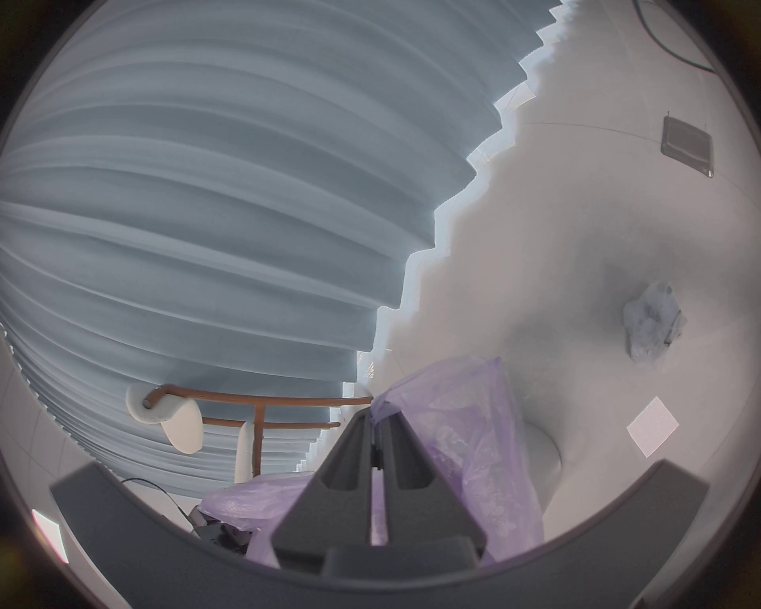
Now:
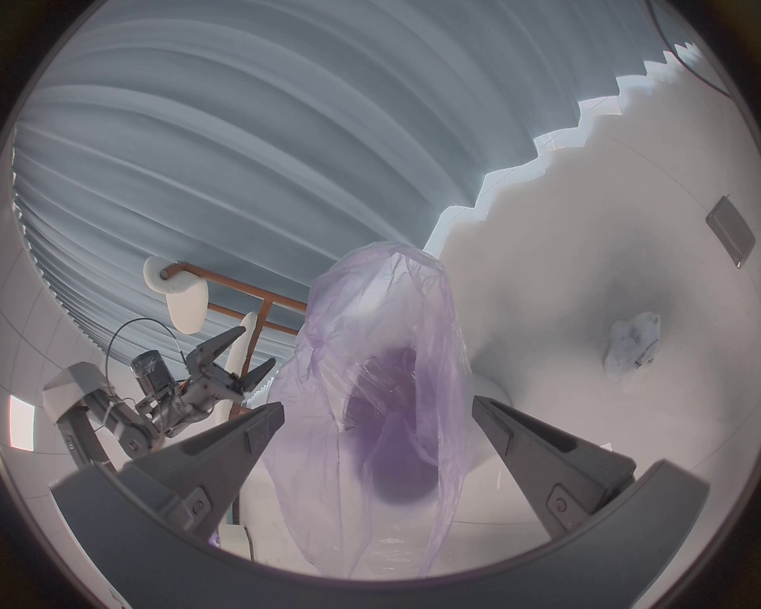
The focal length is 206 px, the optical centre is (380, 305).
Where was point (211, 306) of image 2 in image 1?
[206, 420]
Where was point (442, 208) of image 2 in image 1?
[405, 258]
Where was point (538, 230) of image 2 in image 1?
[506, 244]
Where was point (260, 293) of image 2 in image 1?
[250, 401]
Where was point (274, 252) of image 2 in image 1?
[253, 354]
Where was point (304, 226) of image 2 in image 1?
[275, 322]
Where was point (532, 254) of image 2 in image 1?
[511, 271]
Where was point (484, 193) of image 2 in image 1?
[440, 228]
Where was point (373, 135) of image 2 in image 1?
[314, 211]
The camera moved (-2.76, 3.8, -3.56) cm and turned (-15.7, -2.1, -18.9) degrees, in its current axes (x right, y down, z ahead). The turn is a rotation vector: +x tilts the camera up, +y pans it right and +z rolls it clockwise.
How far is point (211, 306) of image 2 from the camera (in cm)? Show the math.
Same point in image 1: (206, 420)
Lens distortion: too large to triangulate
Depth ~ 71.8 cm
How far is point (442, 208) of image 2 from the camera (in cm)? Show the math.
Same point in image 1: (405, 258)
Lens distortion: small
With the camera's turn undone = (405, 258) rotated by (15.7, 2.1, 18.9) degrees = (441, 207)
Disparity in x = 441 - 442 = -1 px, too small to triangulate
Depth ~ 61.1 cm
